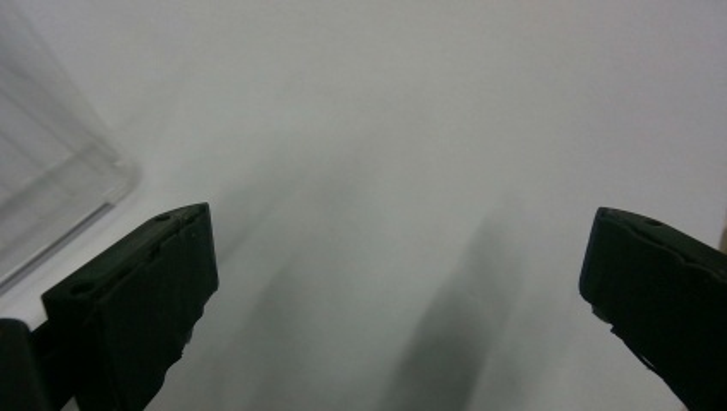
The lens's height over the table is 12.1 cm.
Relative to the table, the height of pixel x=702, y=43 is 0.0 cm.
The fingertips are 1.7 cm off the table.
